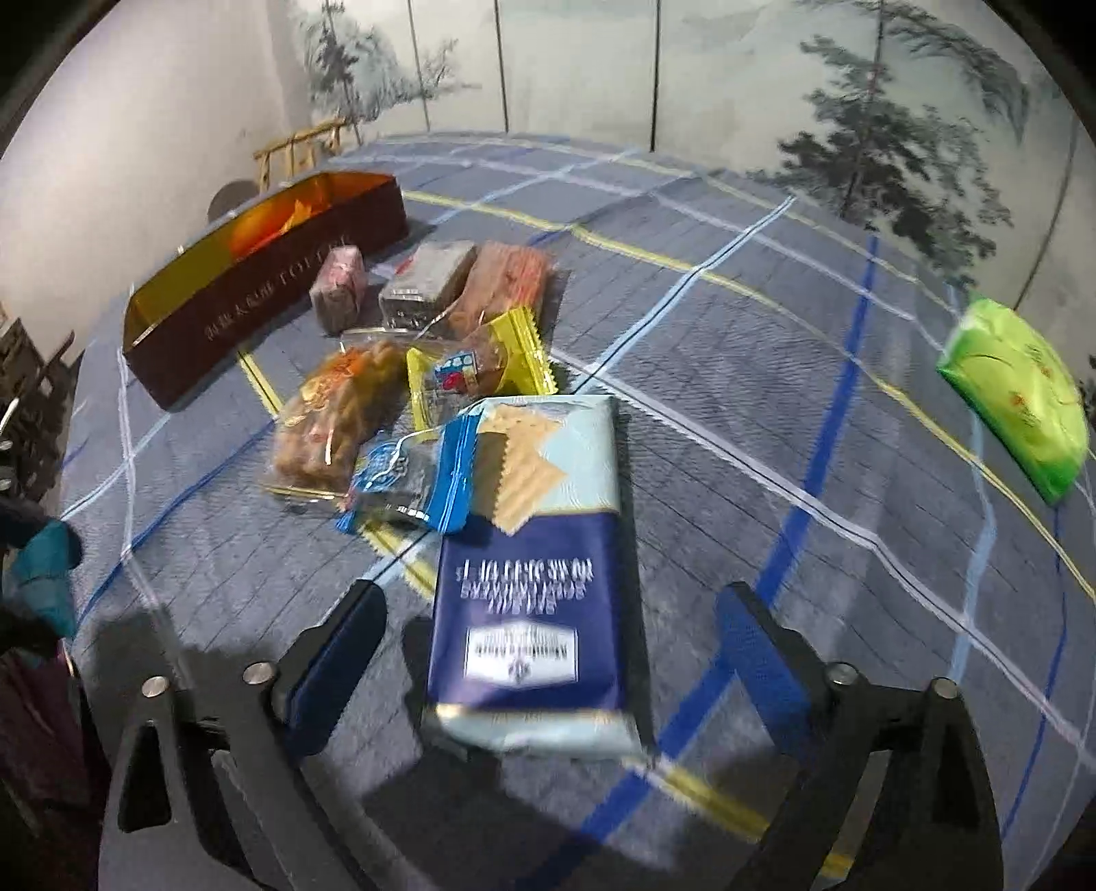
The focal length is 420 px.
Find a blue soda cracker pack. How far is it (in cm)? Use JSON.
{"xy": [527, 651], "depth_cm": 10.2}
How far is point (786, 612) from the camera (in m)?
0.118
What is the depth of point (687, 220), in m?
0.280
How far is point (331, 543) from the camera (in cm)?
13.8
